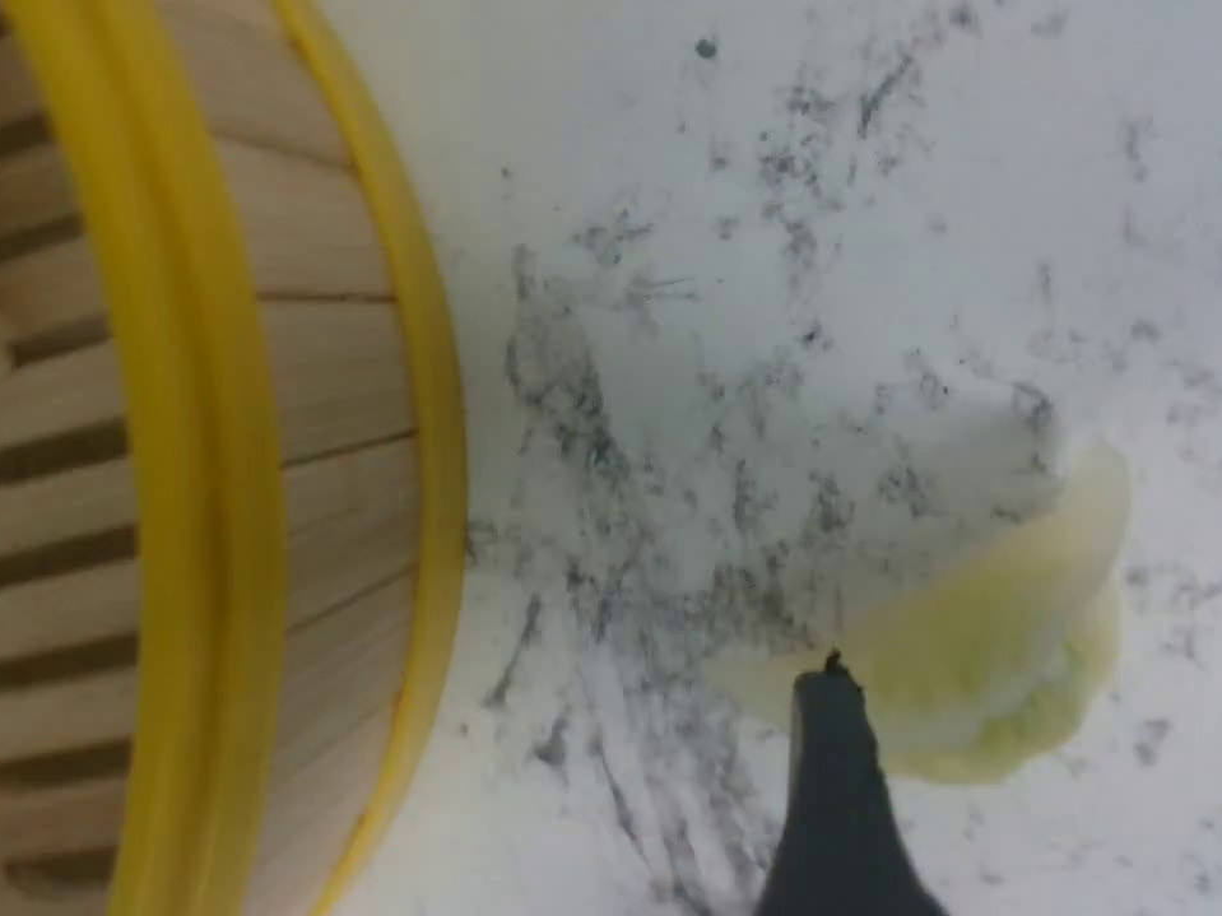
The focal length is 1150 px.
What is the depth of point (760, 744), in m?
0.169
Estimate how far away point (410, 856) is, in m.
0.186
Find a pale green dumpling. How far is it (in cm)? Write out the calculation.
Location: (981, 663)
Edges: (927, 588), (1025, 761)
Span in the image = sqrt((1025 - 927)**2 + (761 - 588)**2) = 199 px
Real span ~ 2.6 cm
Distance from the camera = focal length * real span / span in the image = 1150 * 2.6 / 199 = 15.0 cm
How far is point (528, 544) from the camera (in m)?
0.176
